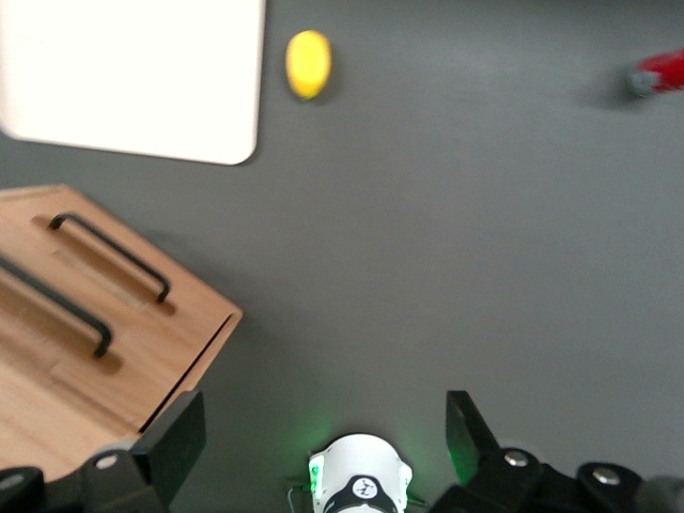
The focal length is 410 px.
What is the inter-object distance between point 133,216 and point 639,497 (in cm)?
70.1

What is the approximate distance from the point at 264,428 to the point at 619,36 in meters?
0.84

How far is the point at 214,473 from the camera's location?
783 millimetres

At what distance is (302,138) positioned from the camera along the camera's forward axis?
612mm

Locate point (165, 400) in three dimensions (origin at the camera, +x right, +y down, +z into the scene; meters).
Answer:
(-0.191, 0.150, 0.429)

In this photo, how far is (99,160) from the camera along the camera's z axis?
0.63 m

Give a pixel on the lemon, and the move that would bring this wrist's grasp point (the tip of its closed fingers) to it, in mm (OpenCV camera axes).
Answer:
(309, 64), offset (-41, -310, 393)

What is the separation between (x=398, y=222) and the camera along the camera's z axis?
64.4cm

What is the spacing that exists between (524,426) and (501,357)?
152 millimetres

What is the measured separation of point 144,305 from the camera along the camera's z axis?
52.6 centimetres

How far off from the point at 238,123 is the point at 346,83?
16.8cm

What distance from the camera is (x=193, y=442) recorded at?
0.14 meters

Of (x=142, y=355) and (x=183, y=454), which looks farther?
(x=142, y=355)

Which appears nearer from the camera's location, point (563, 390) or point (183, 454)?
point (183, 454)

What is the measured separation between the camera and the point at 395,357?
27.89 inches

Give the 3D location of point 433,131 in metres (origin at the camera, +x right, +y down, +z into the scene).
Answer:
(0.127, -0.184, 0.606)

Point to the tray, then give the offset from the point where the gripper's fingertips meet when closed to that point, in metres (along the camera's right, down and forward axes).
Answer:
[139,75], offset (-0.290, -0.316, 0.435)

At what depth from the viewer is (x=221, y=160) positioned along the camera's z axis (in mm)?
619

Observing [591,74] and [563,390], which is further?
[563,390]
